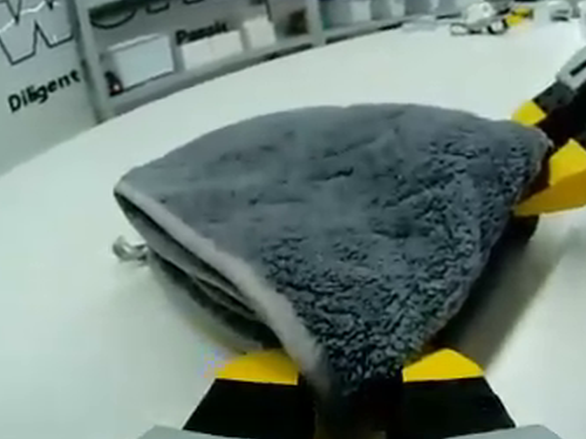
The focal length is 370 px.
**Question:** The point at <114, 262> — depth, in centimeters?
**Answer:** 24.8 centimeters

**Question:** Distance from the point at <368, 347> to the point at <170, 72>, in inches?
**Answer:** 98.2 inches

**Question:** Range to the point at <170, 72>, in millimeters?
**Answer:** 2221 millimeters

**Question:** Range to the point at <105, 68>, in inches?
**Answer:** 82.6 inches

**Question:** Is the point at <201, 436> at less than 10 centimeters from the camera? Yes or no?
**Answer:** yes

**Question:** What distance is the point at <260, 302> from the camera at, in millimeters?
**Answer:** 104 millimeters

